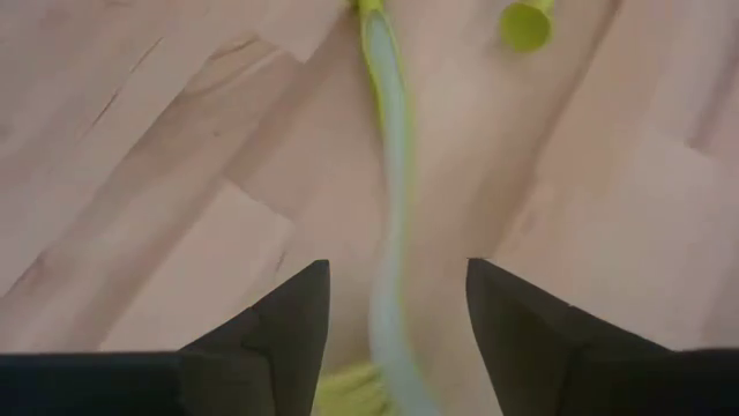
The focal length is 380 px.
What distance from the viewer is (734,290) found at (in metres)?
0.19

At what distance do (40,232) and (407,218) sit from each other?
17.8 centimetres

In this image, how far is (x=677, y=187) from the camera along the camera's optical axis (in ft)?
0.68

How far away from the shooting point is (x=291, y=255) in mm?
183

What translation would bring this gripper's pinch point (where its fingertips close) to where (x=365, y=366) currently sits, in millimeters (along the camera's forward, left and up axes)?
(42, 11, -45)

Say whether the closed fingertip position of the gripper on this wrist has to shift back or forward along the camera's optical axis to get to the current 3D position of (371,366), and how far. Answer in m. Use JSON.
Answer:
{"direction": "forward", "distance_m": 0.041}

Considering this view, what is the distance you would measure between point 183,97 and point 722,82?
31.6 cm

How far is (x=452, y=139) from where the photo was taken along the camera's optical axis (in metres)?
0.20

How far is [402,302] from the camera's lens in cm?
18.1

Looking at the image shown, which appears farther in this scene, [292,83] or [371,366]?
[292,83]

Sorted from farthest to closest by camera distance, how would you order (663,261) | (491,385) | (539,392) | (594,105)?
(594,105) > (663,261) > (491,385) > (539,392)

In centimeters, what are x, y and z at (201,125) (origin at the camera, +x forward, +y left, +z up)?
(19.7, 8.7, 4.5)

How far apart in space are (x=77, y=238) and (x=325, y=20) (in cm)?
17.4

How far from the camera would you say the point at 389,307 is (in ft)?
0.57

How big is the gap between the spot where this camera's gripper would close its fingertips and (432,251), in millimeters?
82

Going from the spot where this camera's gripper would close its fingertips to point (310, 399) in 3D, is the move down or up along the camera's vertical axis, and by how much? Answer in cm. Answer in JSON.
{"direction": "down", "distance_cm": 2.3}

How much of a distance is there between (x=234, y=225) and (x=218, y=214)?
0.40 inches

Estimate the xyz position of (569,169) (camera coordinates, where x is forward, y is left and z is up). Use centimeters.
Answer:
(20.4, -11.2, 2.2)

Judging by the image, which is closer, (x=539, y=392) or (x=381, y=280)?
(x=539, y=392)

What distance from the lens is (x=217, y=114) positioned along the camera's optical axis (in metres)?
0.20

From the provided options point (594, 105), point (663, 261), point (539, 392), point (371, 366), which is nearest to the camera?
point (539, 392)

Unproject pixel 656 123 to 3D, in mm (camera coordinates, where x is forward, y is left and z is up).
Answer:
(216, -169, 51)

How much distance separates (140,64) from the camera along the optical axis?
20.4 cm

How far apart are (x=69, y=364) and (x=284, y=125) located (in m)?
0.18

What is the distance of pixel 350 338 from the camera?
0.575ft

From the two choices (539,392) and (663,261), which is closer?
(539,392)

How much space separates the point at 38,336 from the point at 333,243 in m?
0.14
